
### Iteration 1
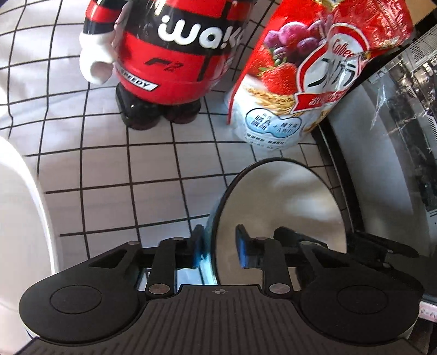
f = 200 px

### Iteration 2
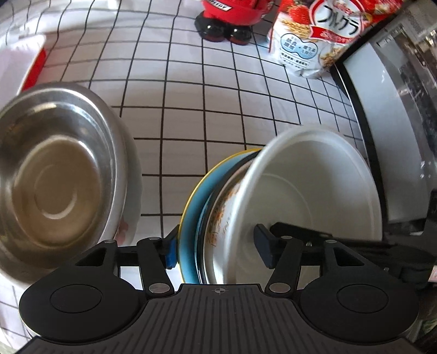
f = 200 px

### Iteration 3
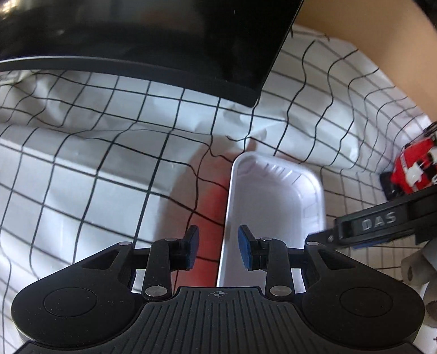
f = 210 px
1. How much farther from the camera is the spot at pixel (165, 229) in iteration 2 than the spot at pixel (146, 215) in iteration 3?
3.3 cm
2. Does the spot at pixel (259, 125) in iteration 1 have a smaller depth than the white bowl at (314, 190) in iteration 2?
No
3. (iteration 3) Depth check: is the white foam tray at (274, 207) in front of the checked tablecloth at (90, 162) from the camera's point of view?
No
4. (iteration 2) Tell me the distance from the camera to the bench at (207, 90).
23.8 cm
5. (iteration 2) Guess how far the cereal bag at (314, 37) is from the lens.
21.6 cm
